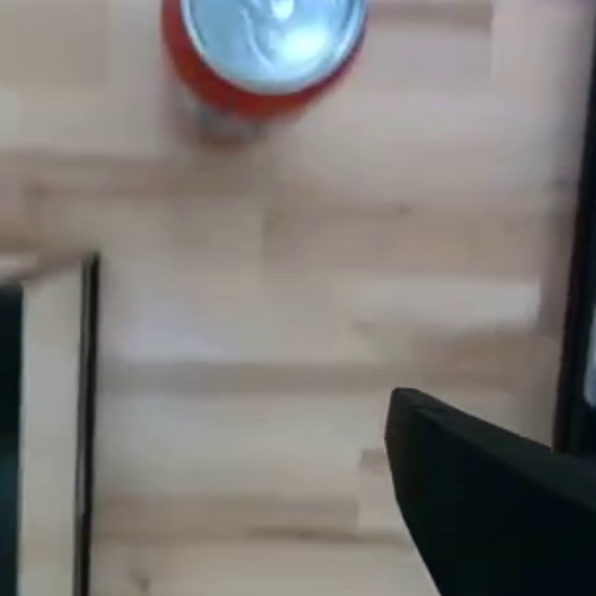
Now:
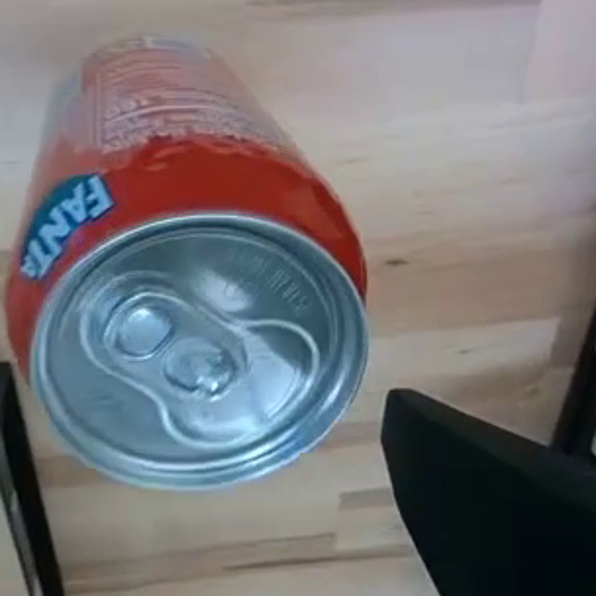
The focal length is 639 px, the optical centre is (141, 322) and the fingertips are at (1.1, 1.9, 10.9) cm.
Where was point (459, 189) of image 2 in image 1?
[451, 155]
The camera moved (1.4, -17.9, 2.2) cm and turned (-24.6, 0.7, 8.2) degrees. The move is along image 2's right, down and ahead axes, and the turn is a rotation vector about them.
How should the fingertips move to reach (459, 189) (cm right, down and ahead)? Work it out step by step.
In image 1: (451, 155)
Lens distortion: small
Corrected for the turn = (451, 155) rotated by (24.6, -0.7, -8.2) degrees = (466, -257)
Disparity in y = -257 - 189 = -446 px
Pixels from centre = -257 - 322 = -579 px
Depth = (focal length * move down - pixels from centre * move ahead) / disparity = (639 * (-17.9) - (-579) * 2.2) / (-446) = (-11438.1 - (-1273.8)) / (-446) = -10164.3 / (-446) = 22.8 cm
Right of the camera ≈ 11.5 cm
Down from the camera ≈ -4.8 cm
From the fingertips = (right, down, depth) - fingertips = (11.5, -4.8, 22.8) - (1.1, 1.9, 10.9) = (10.4, -6.7, 11.9) cm
Would the fingertips close on that exact spot? no
